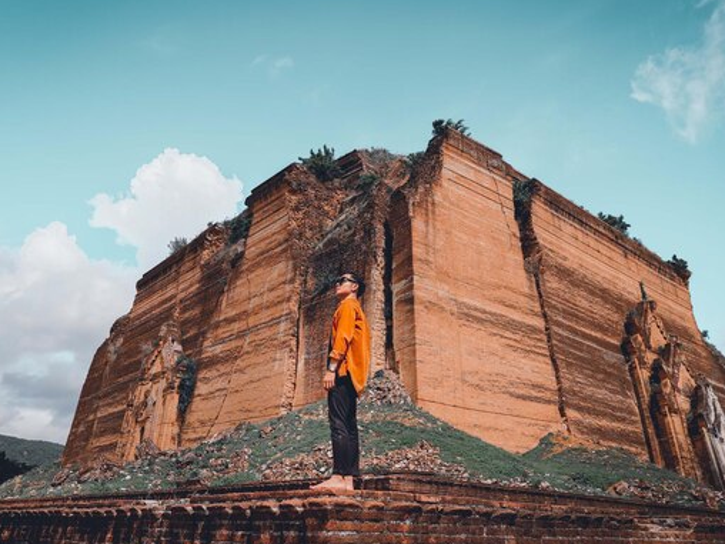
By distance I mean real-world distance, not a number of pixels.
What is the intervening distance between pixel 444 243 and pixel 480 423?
434 centimetres

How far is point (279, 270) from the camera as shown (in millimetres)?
16541

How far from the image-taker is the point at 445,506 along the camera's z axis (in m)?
3.86

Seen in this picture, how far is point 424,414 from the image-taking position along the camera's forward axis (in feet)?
34.2

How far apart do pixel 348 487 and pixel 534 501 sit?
2.33 m

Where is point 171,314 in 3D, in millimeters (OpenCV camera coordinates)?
(-7863, 1764, 22783)

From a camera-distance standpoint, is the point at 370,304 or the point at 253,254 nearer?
the point at 370,304

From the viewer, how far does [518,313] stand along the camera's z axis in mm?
14840

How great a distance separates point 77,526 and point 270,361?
941 centimetres

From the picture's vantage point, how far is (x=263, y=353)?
15528mm

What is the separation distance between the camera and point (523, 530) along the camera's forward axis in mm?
4393

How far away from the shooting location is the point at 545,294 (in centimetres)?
1601

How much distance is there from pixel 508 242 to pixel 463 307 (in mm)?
3732

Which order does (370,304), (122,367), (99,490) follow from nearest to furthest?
(99,490) < (370,304) < (122,367)

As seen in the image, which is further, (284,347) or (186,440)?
(186,440)

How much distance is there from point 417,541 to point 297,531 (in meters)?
0.82

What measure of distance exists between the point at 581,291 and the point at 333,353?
15485mm

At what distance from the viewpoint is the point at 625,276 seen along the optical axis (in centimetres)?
2108

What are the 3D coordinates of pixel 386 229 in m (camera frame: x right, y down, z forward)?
(0.59, -1.09, 14.07)

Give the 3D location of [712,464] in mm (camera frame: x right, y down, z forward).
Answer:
(10443, 5743, 16750)

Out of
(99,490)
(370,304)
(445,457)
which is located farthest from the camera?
(370,304)

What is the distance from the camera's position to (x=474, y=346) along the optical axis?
13.0 meters

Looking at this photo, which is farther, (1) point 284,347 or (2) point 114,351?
(2) point 114,351
